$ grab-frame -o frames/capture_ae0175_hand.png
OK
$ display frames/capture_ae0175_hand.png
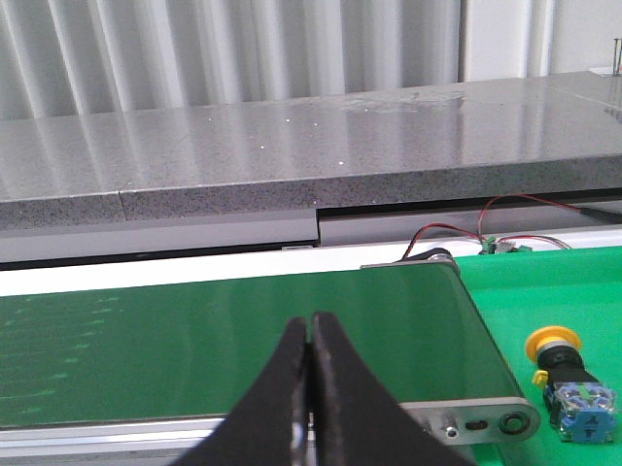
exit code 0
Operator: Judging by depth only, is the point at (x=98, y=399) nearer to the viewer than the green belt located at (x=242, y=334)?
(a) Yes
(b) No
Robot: a
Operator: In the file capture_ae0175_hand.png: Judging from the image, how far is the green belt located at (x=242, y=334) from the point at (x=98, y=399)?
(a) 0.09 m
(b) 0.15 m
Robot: a
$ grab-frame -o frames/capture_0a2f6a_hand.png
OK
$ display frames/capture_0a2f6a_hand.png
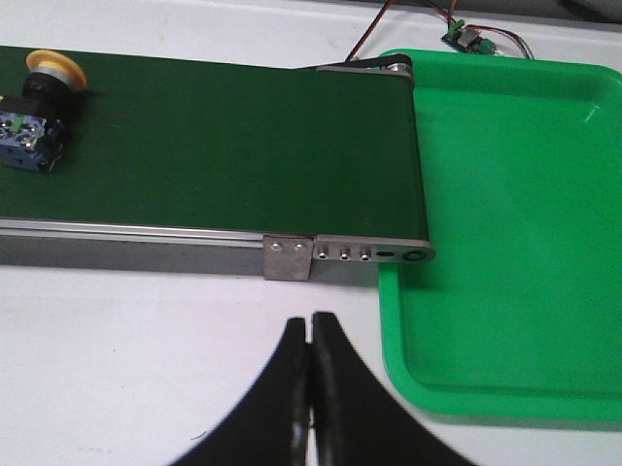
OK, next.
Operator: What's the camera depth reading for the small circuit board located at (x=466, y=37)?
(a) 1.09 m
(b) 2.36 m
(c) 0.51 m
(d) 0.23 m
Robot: c
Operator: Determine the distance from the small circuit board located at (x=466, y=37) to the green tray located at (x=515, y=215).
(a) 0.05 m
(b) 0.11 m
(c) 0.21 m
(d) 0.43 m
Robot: c
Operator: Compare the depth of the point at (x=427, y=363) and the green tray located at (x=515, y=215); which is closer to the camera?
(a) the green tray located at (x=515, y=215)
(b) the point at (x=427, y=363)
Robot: b
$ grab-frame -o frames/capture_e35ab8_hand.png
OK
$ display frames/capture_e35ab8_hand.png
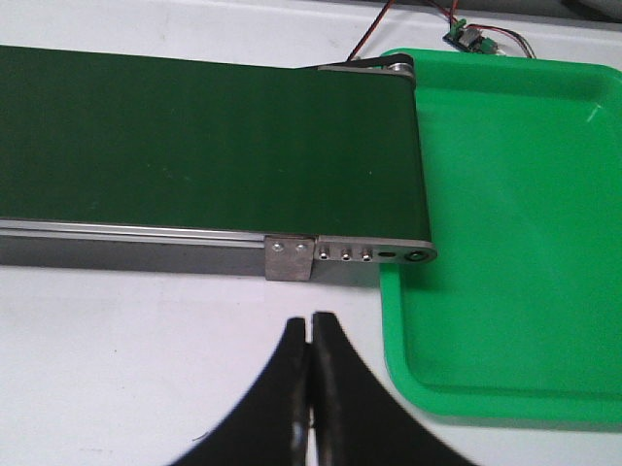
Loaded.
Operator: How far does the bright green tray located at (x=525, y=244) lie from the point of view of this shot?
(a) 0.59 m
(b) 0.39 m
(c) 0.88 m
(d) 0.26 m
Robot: b
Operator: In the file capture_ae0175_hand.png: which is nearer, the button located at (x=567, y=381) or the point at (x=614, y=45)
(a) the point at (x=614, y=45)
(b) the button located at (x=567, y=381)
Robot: b
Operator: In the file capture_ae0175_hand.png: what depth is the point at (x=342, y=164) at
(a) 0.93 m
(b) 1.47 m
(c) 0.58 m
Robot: c
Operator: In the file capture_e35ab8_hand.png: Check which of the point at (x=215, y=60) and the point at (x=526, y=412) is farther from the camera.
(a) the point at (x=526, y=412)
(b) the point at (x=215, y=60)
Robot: b
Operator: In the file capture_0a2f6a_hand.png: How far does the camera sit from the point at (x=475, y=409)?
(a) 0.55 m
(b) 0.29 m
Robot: b
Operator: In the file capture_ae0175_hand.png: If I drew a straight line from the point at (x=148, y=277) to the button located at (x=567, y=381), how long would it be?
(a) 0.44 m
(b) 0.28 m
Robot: a
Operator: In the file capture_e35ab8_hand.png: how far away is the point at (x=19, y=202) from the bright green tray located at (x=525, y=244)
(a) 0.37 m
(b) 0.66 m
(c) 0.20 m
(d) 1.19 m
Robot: a
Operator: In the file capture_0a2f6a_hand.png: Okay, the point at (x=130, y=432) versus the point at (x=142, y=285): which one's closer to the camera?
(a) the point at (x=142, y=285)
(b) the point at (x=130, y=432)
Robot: b
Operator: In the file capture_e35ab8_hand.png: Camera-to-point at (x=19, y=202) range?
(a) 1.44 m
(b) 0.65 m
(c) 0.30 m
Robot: c
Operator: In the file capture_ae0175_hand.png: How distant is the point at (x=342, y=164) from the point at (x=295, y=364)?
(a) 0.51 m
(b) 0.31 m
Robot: a
